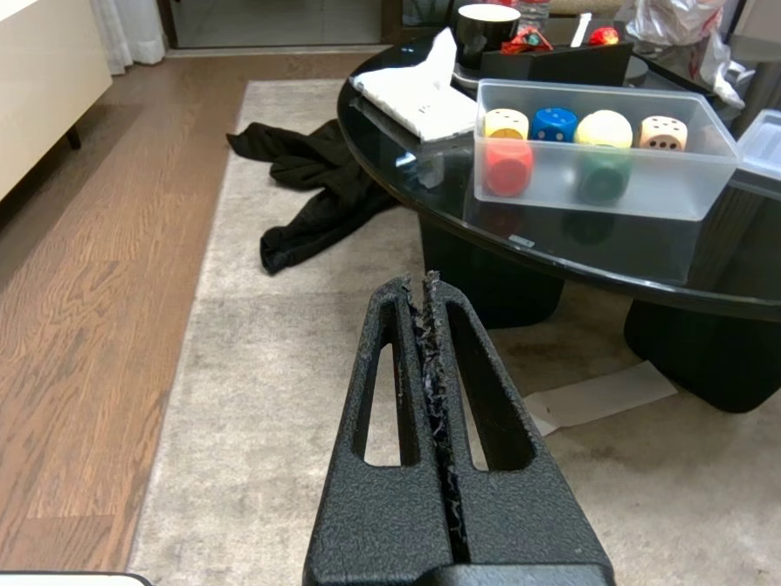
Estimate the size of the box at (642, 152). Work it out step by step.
Physical size ≈ 24.7 cm
Opposite edges: (474, 140), (739, 160)
Size in the image = √((739 − 474)² + (160 − 140)²) = 266 px
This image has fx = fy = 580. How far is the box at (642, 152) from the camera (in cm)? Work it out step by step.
Distance = focal length × physical size / size in the image = 580 × 24.7 / 266 = 53.9 cm
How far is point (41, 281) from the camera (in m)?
1.18
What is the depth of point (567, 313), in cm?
109.8
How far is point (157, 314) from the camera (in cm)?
110.4
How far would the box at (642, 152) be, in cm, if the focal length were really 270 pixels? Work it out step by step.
Distance = focal length × physical size / size in the image = 270 × 24.7 / 266 = 25.1 cm
